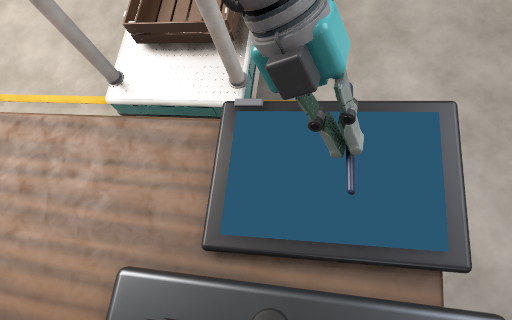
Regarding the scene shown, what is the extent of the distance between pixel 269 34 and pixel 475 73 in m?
1.521

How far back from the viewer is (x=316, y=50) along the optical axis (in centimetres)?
29.8

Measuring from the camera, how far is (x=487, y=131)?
1422 millimetres

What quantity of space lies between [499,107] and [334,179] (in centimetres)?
122.3

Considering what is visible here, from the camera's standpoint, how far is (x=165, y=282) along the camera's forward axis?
529 mm

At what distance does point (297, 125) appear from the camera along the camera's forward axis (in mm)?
610

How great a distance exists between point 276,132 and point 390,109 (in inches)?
7.21

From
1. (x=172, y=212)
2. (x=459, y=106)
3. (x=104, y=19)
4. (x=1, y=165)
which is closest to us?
(x=172, y=212)

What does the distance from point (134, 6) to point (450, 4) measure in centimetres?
135.5

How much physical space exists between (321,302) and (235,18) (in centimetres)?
126.1

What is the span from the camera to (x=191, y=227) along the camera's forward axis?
604 millimetres

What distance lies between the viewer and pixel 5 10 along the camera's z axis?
219.3 cm

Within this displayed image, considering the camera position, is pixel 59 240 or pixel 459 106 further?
pixel 459 106

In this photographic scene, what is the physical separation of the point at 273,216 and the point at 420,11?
1.505 metres

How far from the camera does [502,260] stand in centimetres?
125.8

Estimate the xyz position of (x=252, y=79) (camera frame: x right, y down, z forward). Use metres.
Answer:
(-0.014, -0.328, 1.535)

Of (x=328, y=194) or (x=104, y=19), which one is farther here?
(x=104, y=19)

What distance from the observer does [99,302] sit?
0.587 meters

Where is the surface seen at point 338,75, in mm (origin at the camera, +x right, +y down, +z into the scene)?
(68, -70, 312)

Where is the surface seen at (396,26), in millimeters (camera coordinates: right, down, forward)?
(620, -589, 1663)

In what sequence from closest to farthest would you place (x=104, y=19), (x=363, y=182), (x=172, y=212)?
(x=363, y=182) < (x=172, y=212) < (x=104, y=19)

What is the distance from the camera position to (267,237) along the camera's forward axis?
0.554 m

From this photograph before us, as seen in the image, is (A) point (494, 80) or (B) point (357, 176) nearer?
(B) point (357, 176)
